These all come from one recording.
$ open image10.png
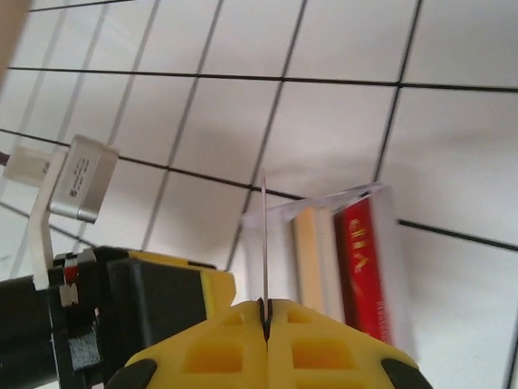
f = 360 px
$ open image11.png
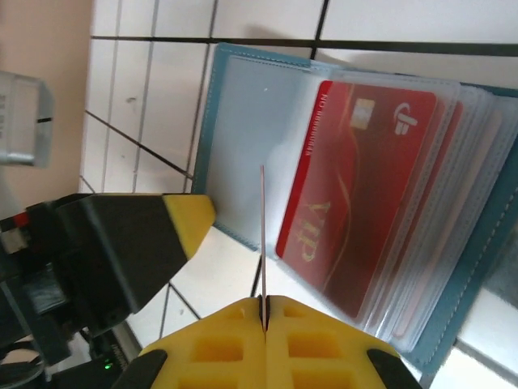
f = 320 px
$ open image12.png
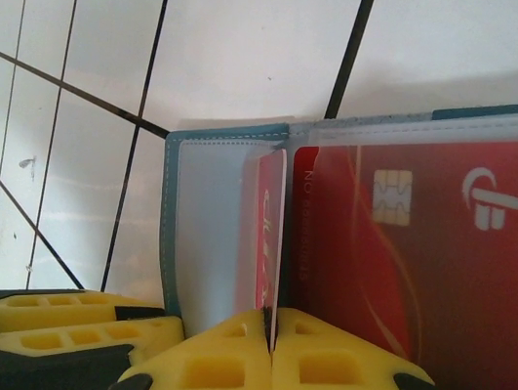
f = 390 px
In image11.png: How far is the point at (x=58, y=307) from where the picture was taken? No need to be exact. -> Around 5 in.
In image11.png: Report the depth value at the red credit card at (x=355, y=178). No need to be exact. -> Around 5 in.
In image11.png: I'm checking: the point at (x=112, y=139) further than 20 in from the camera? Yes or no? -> No.
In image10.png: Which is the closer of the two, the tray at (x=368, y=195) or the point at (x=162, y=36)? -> The tray at (x=368, y=195).
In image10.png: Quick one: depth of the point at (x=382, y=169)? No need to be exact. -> Around 10 in.
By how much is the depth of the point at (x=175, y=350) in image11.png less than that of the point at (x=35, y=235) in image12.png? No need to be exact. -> 8 in.
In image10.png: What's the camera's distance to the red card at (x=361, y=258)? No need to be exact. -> Around 8 in.
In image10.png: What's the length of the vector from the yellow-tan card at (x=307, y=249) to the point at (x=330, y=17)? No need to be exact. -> Around 8 in.
